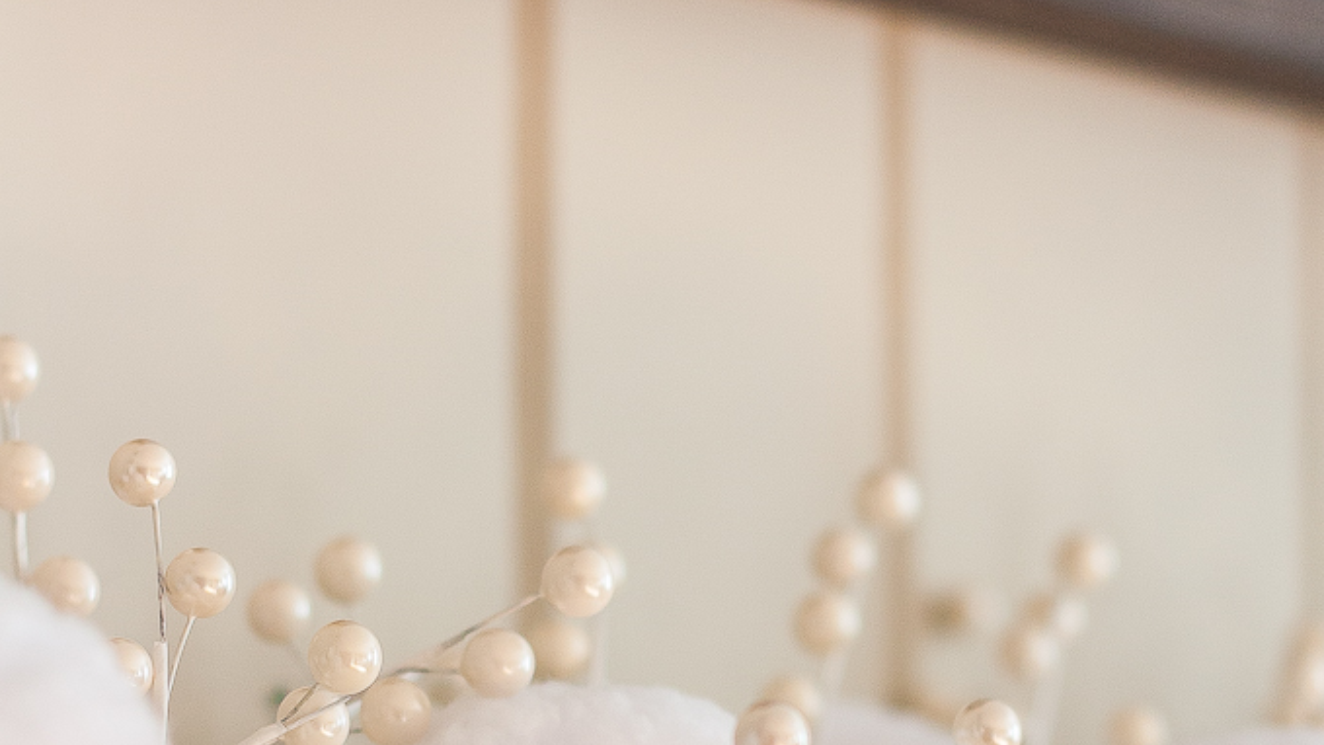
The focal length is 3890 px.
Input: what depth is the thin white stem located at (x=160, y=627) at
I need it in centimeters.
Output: 67.6 centimeters
